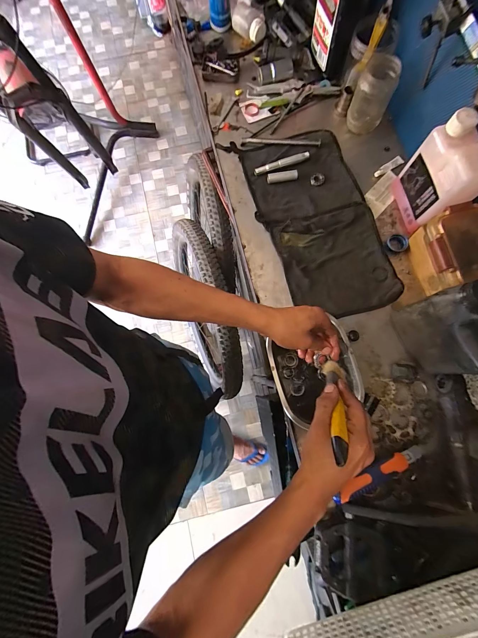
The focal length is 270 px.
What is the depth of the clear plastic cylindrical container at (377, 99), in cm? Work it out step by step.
Edge pixels: (391, 54), (353, 133)
True size across the view ≈ 18.6 cm
Apparent size = √((391 - 353)² + (133 - 54)²) = 88 px
Depth = focal length × true size / apparent size = 270 × 18.6 / 88 = 57.1 cm
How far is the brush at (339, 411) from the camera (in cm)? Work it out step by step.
Edge pixels: (327, 359), (343, 466)
True size across the view ≈ 14.7 cm
Apparent size = √((343 - 327)² + (466 - 359)²) = 108 px
Depth = focal length × true size / apparent size = 270 × 14.7 / 108 = 36.8 cm
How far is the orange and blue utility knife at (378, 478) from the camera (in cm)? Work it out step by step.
Edge pixels: (333, 499), (421, 448)
True size across the view ≈ 17.6 cm
Apparent size = √((421 - 333)² + (499 - 448)²) = 102 px
Depth = focal length × true size / apparent size = 270 × 17.6 / 102 = 46.6 cm
